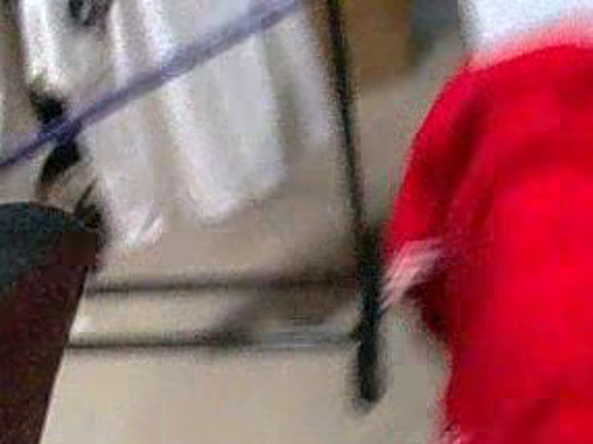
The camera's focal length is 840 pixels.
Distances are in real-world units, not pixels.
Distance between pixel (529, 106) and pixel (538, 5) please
109 mm.
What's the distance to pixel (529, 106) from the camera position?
332 mm.
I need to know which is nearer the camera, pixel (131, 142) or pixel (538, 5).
Pixel (538, 5).
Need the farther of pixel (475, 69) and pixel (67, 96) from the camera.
Pixel (67, 96).
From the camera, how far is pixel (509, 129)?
329 mm.
